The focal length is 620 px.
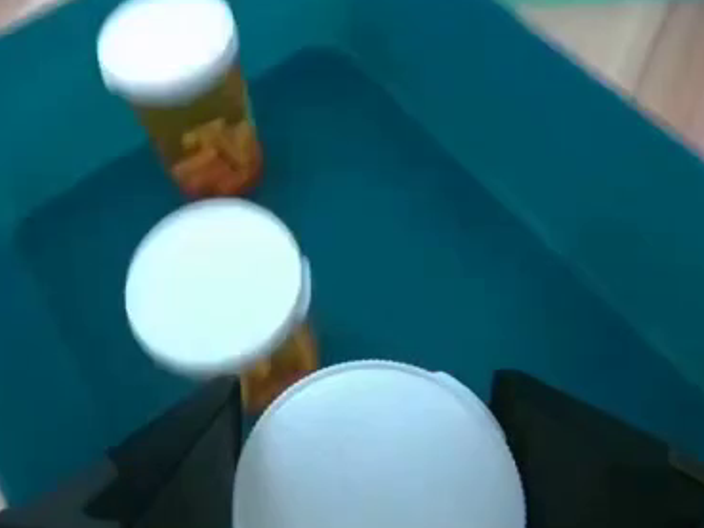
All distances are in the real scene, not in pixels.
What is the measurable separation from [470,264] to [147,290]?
0.397 feet

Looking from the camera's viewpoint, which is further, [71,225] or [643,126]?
[71,225]

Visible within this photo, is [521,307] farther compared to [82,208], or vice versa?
[82,208]

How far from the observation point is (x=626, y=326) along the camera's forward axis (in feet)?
0.701

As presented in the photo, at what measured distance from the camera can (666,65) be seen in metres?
0.270

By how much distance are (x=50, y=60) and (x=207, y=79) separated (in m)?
0.072

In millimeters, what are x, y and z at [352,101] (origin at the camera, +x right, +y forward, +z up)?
(-1, 269, 69)

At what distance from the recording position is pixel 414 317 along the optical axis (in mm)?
219

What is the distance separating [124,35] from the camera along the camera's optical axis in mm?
195

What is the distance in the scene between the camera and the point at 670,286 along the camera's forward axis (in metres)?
0.193

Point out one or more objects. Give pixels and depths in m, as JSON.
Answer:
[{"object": "bottle", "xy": [378, 492], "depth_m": 0.088}]

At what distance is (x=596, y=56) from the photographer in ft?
0.899

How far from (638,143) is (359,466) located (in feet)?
0.436

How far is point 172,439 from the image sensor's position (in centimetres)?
7.6

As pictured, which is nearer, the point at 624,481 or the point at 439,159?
the point at 624,481

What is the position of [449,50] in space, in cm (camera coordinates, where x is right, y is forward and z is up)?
(3.4, 22.5, 7.5)

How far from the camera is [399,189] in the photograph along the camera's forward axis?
9.68 inches

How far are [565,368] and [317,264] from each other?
9.3 cm
